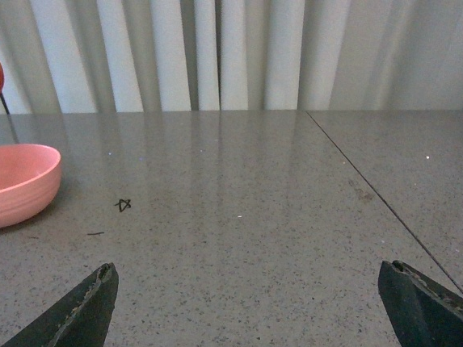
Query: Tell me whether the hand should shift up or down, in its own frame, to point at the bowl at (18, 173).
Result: Down
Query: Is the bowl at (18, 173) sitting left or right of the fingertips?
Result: Left
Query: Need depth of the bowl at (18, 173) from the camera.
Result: 40.2 cm
